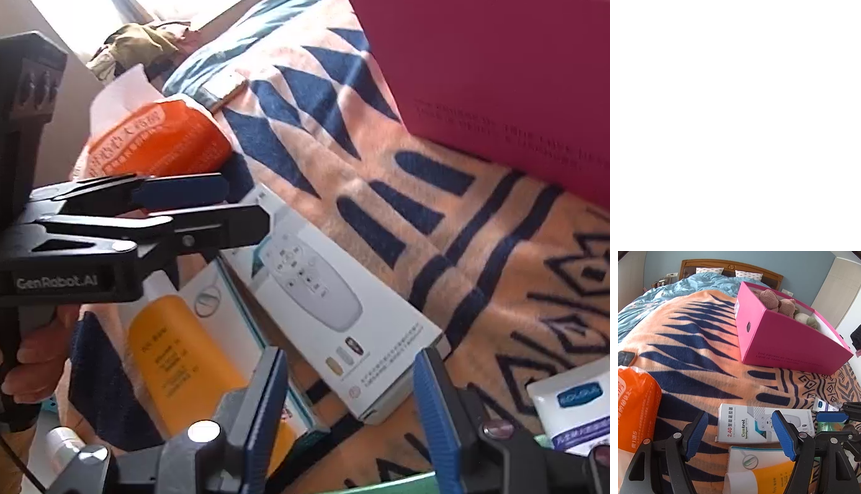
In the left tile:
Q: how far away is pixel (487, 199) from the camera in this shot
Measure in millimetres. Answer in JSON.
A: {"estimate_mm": 173}
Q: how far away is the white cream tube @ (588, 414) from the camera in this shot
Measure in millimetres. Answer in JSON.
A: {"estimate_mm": 95}
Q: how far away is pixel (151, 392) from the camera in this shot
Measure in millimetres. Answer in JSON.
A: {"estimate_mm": 163}
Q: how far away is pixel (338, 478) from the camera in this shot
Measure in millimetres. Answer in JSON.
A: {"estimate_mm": 137}
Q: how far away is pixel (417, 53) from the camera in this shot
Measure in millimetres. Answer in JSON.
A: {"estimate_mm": 158}
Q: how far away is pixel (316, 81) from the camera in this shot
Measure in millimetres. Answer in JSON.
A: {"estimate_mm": 306}
